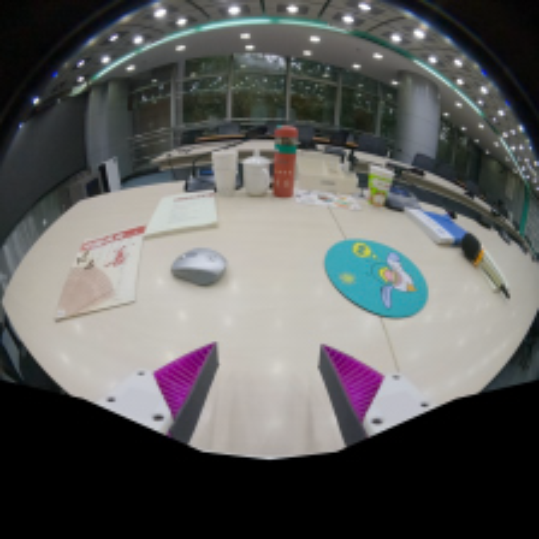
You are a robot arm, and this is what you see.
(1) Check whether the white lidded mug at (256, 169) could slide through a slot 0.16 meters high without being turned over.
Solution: yes
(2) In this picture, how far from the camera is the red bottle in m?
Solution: 0.513 meters
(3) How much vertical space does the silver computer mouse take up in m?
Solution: 0.035 meters
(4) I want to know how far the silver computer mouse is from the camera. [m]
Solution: 0.311 meters
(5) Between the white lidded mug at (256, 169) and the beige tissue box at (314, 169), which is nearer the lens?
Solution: the white lidded mug
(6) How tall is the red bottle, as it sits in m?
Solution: 0.202 meters
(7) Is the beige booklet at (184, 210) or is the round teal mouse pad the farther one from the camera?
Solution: the beige booklet
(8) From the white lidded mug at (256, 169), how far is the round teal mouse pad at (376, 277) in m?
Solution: 0.436 meters
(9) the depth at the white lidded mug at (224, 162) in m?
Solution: 0.543 meters
